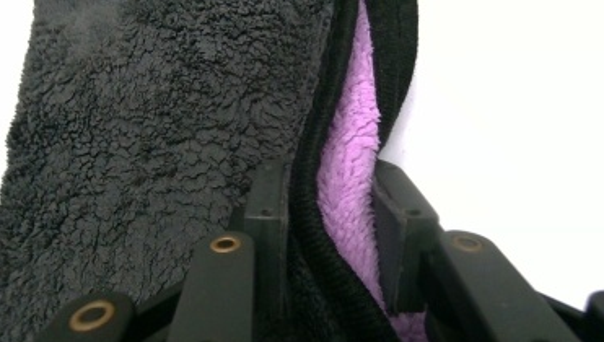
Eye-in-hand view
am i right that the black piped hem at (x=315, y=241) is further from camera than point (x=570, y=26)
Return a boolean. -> False
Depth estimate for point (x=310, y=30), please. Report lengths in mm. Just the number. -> 109
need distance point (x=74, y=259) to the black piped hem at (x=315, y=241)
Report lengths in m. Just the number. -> 0.062
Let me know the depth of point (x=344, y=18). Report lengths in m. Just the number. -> 0.102
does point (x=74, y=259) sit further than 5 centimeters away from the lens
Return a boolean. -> True
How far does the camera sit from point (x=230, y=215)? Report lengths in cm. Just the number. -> 9.1
